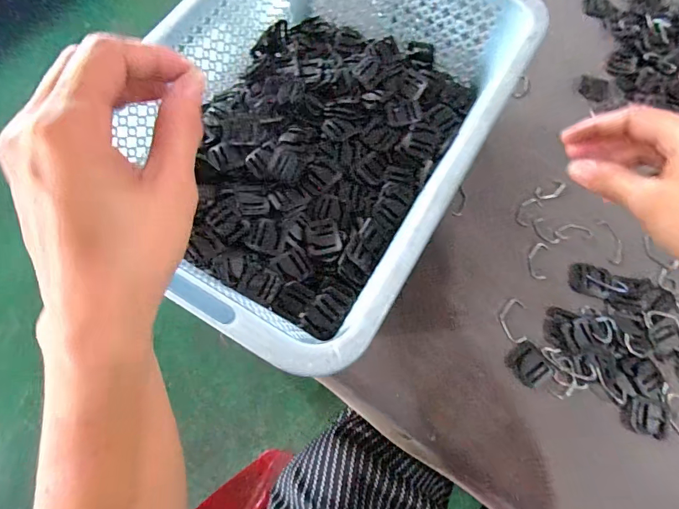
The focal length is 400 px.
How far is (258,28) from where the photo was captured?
1.432ft

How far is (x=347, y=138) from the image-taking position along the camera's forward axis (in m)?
0.403

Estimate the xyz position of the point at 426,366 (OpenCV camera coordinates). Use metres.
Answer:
(0.080, 0.103, 0.368)

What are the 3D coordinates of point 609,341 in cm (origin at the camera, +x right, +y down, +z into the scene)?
(24.2, 7.8, 35.9)

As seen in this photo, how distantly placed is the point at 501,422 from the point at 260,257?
25.6 centimetres

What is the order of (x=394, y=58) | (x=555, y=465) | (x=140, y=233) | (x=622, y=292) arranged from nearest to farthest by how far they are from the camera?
1. (x=140, y=233)
2. (x=555, y=465)
3. (x=622, y=292)
4. (x=394, y=58)

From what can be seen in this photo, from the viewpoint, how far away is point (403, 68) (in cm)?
43.0

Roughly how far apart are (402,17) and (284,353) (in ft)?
1.223

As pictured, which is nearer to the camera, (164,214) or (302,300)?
(164,214)

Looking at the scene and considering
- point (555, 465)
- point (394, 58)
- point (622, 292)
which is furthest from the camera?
point (394, 58)

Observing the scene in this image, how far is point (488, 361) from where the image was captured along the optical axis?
36.4 cm

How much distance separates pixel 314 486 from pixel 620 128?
0.417 meters

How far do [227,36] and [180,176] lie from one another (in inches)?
12.10

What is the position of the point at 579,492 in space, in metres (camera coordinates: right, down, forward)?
(0.196, 0.194, 0.326)

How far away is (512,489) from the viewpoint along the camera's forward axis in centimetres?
33.5

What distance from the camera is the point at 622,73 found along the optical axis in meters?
0.470

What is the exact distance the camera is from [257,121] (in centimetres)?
40.1

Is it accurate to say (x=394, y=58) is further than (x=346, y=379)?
Yes

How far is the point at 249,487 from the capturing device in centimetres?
65.6

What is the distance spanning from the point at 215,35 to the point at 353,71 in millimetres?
144

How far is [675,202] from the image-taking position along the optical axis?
21.2 cm

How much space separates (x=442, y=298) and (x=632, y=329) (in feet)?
0.564

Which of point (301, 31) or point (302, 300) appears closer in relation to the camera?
point (302, 300)
